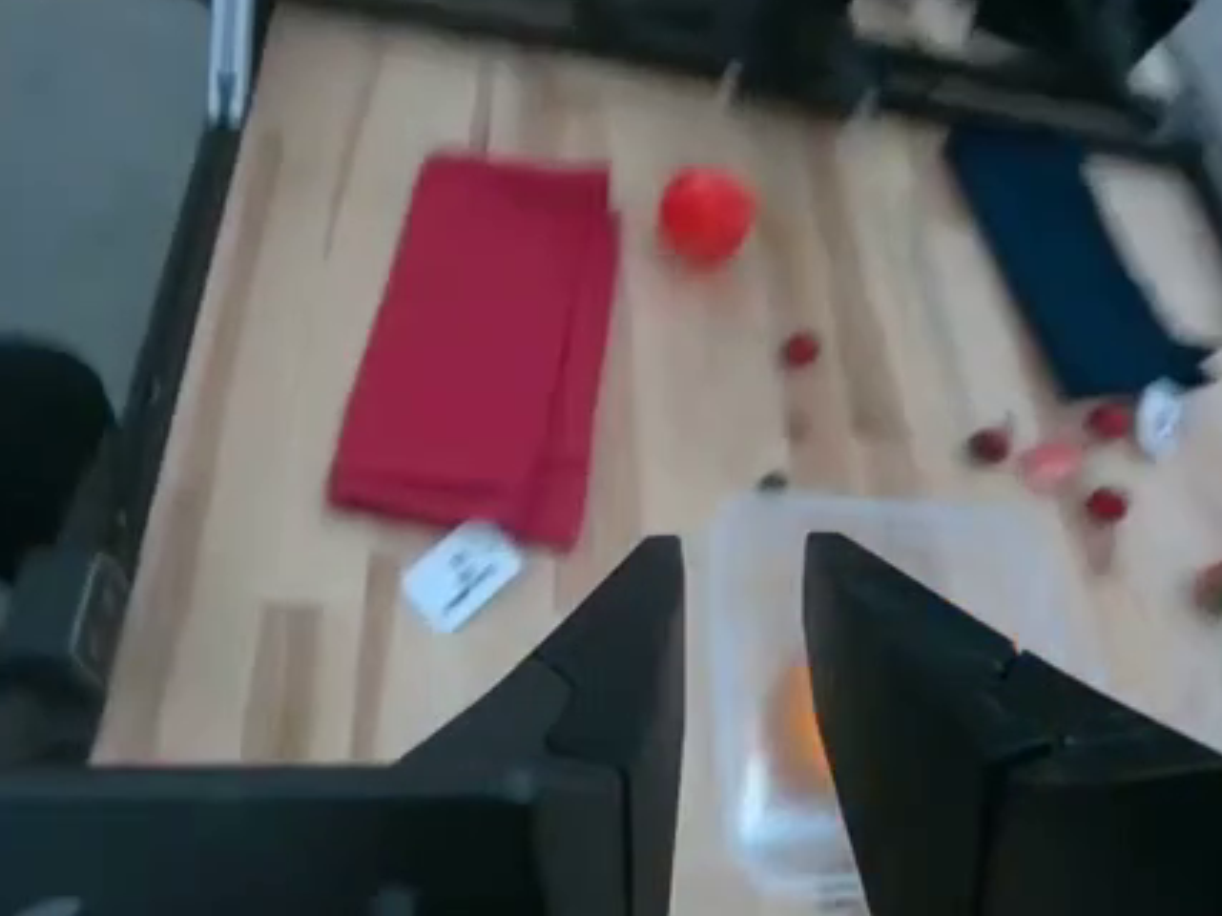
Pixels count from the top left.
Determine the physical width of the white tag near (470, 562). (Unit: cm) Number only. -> 3.5
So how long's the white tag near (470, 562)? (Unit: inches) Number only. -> 2.1
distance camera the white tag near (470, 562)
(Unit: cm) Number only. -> 44.3
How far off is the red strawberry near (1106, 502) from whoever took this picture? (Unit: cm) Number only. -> 56.2
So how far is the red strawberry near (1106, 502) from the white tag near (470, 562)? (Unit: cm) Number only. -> 38.1
